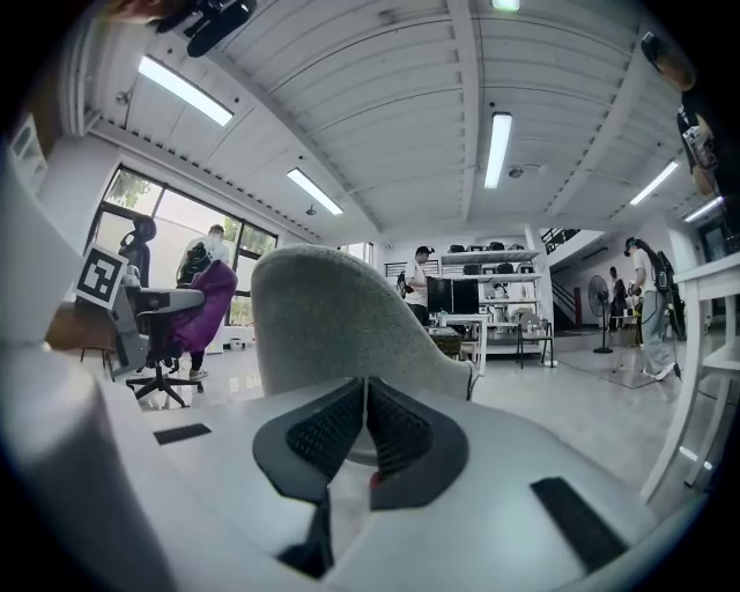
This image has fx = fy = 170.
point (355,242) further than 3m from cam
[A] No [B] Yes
B
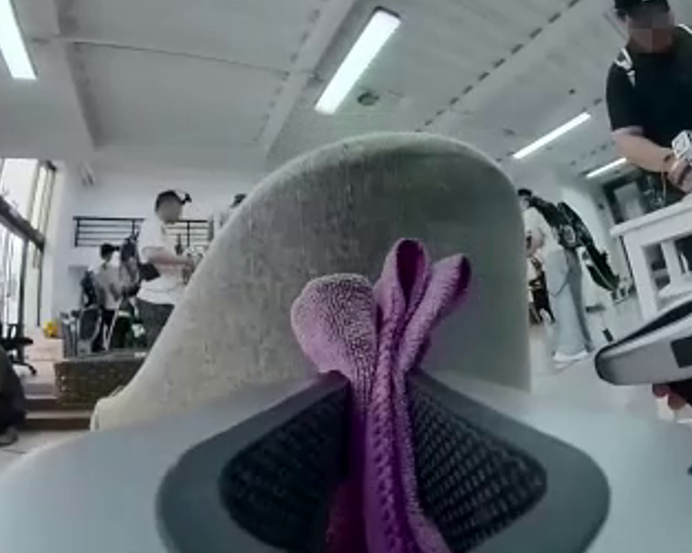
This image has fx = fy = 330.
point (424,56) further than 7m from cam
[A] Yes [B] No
B
